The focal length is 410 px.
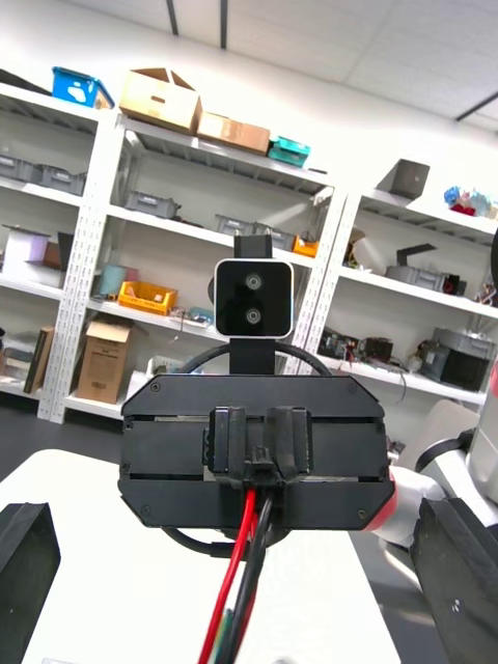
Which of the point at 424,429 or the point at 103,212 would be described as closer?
the point at 424,429

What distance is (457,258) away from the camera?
8.938ft

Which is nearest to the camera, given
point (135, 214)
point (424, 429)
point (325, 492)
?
point (325, 492)

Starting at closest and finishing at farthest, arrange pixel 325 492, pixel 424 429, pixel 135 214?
pixel 325 492 < pixel 424 429 < pixel 135 214

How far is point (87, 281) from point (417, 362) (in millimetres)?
2159

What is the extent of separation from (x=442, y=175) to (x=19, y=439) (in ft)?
10.01

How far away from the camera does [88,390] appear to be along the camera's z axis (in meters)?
2.41

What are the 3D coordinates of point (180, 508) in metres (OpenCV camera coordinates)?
(-0.027, 0.075, 0.169)

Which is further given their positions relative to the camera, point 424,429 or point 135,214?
point 135,214

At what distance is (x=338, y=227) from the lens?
7.775 feet

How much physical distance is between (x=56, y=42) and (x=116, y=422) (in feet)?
8.02

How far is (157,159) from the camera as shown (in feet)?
8.74

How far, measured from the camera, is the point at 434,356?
2.63 m

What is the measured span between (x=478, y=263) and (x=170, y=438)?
3.06m

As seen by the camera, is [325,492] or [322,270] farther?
[322,270]

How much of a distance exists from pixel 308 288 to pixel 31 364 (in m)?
1.66

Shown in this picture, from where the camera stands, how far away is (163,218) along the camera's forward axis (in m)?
2.30

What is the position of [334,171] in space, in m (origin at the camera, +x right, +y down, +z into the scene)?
(0.590, -1.055, 2.691)

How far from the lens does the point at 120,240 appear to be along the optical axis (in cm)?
267.0

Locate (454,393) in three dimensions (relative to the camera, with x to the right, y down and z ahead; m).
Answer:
(1.294, 0.392, 2.502)

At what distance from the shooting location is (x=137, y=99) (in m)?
2.15

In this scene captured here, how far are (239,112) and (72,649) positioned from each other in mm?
2810

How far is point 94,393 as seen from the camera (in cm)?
241.2
